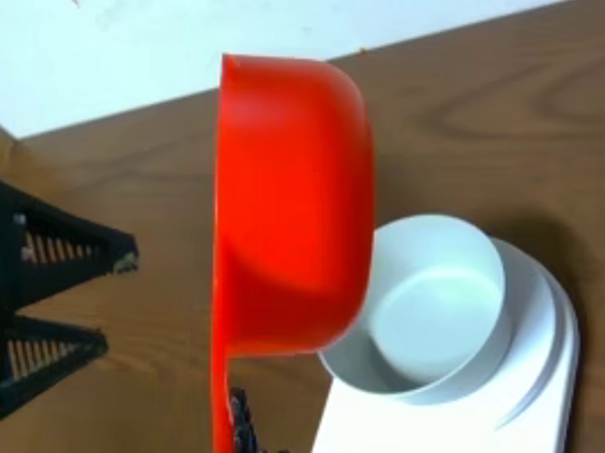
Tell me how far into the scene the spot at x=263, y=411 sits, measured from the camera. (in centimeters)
55.5cm.
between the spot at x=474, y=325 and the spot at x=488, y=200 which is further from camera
The spot at x=488, y=200.
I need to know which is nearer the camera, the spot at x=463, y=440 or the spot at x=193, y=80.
The spot at x=463, y=440.
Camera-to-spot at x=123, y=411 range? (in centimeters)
63.8cm.
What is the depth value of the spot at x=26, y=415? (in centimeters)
71.1cm.
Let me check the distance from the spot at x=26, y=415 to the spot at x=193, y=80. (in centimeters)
41.5cm.
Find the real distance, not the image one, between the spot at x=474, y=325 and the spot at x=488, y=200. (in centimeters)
13.0cm.
